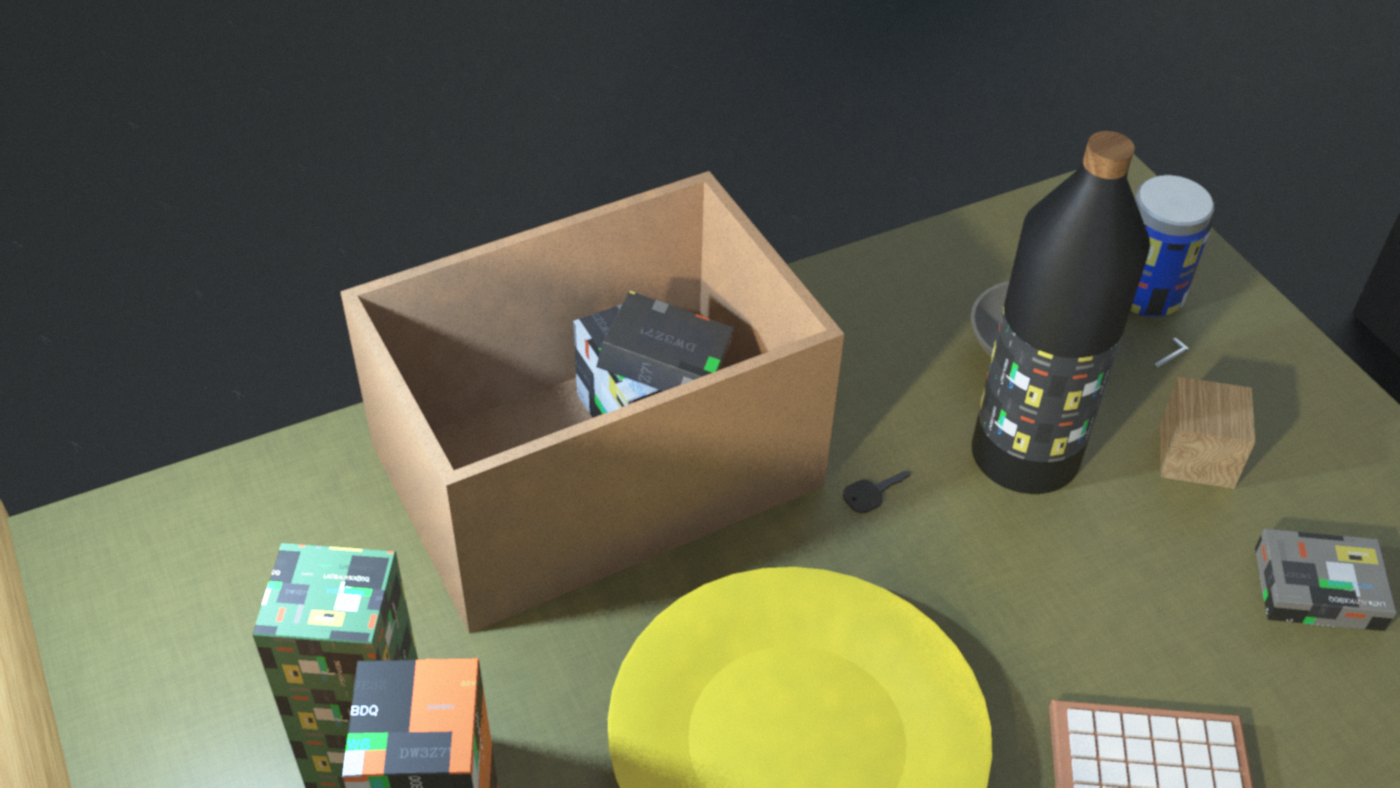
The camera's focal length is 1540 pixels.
**Not the length, the width: how wide is the bottle in centimetres? Tell me briefly.**
roughly 8.5 centimeters

